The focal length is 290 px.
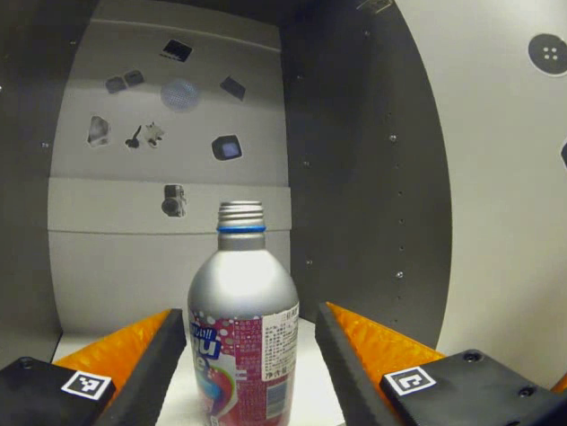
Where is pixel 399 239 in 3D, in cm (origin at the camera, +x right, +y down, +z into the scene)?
(11.9, 3.3, 27.7)

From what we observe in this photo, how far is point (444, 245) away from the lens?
22.9 cm

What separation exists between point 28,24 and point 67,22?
136 mm

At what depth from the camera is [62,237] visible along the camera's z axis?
0.276 m

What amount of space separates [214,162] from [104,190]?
163 millimetres

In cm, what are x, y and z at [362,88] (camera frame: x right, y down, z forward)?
(10.0, -16.6, 30.9)

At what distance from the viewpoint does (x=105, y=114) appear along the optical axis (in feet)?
1.032

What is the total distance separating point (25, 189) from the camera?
193mm

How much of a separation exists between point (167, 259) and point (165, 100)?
257 millimetres

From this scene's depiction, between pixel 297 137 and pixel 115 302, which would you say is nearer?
pixel 115 302

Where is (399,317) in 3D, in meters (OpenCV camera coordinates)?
(0.124, 0.127, 0.268)

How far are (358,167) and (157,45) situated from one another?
0.370 m

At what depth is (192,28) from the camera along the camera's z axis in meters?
0.374

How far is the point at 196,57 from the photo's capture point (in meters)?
0.381

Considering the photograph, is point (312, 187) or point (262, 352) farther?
point (312, 187)

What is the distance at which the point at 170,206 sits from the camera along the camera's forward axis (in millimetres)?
352

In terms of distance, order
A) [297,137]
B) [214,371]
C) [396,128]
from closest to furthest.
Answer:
[214,371] < [396,128] < [297,137]

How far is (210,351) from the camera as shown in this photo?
0.137 m

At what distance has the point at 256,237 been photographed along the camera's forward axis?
156mm

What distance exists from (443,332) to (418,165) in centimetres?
18.2

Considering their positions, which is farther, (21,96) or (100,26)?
(100,26)

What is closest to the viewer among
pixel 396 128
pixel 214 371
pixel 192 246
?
pixel 214 371

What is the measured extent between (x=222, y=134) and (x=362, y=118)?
0.207 metres
